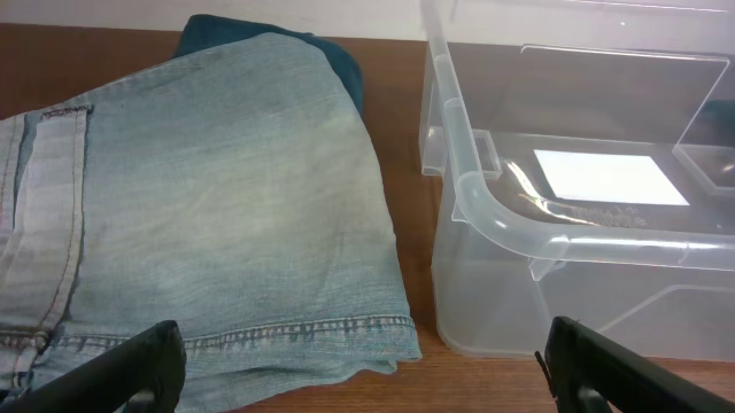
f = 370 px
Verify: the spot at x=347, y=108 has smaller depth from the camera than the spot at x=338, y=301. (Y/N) N
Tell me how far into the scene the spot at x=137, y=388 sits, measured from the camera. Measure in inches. roughly 3.0 inches
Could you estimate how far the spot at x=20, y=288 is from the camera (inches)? roughly 8.6 inches
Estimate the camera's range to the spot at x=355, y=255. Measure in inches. roughly 8.6 inches
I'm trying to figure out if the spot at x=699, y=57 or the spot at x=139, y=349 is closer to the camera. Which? the spot at x=139, y=349
